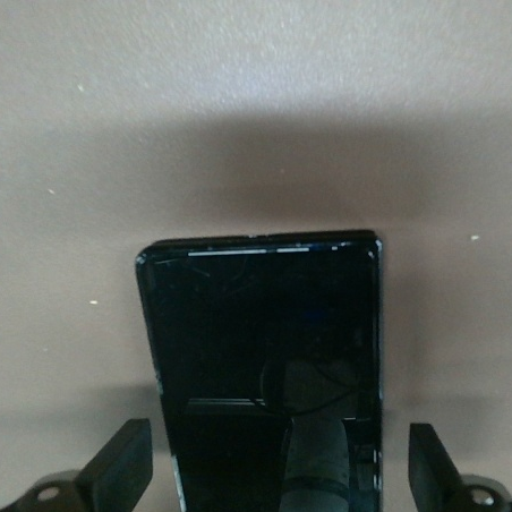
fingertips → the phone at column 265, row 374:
4.3 centimeters
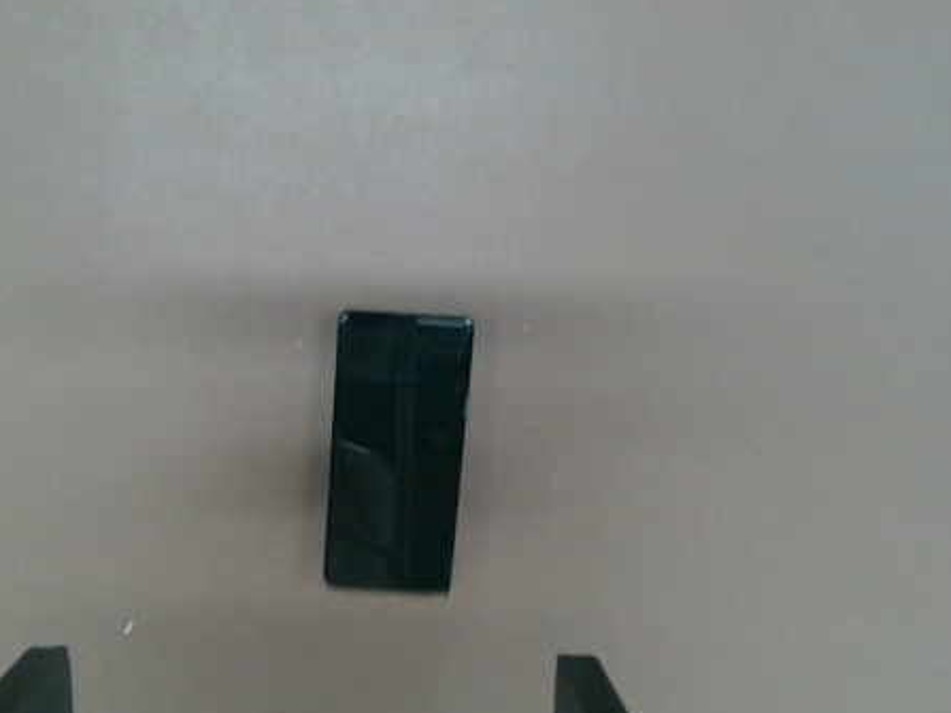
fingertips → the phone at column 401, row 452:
28.8 centimeters
